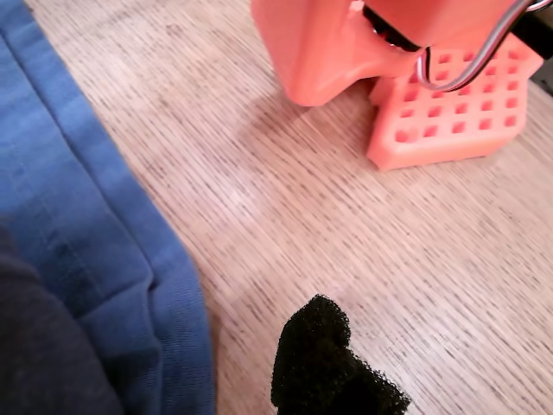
1. Please determine how far apart the spot at pixel (441,185) and the orange base block at pixel (449,107) are. Measure in mm. Digits only.
35
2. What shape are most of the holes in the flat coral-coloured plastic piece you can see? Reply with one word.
Square
3. how far away is the orange base block at pixel (449,107) from the camera in this shot
Measure in mm. Digits only.
133
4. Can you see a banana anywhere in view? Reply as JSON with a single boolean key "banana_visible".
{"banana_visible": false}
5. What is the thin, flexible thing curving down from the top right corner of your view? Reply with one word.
Cable
